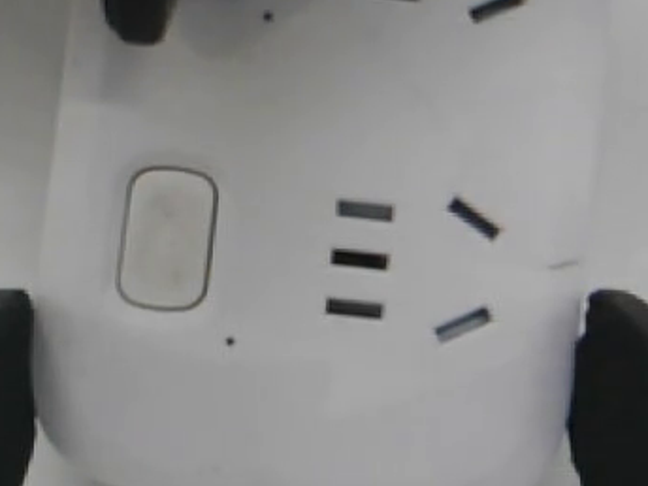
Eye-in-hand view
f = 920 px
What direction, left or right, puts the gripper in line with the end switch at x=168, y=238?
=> left
